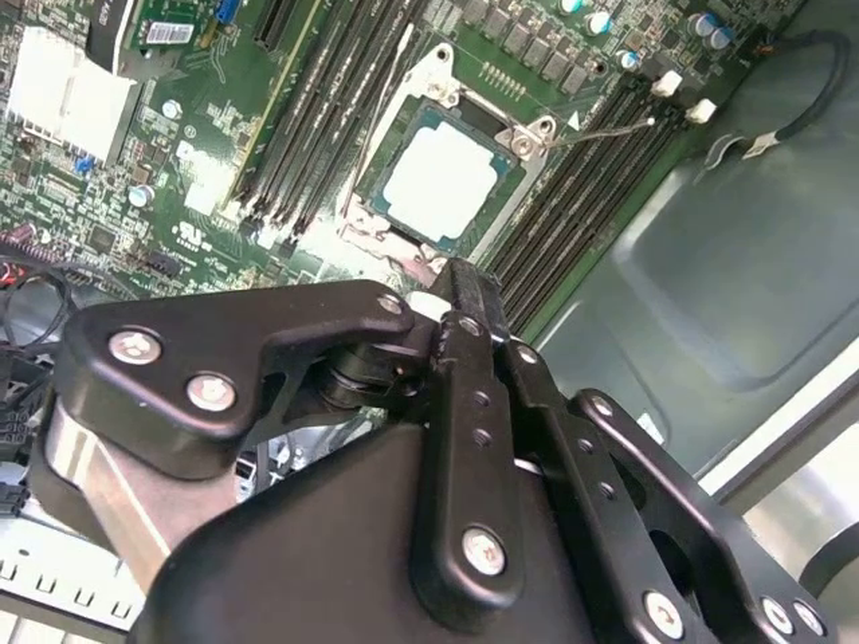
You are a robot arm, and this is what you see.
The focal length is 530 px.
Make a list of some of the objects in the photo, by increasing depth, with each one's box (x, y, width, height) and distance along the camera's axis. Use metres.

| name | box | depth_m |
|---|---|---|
| black cable | [762, 31, 90, 111] | 0.189 |
| black cable | [4, 369, 47, 43] | 0.247 |
| green motherboard | [0, 0, 801, 335] | 0.251 |
| black cable | [254, 441, 16, 53] | 0.257 |
| black cable | [0, 256, 77, 94] | 0.268 |
| black cable | [19, 342, 41, 16] | 0.274 |

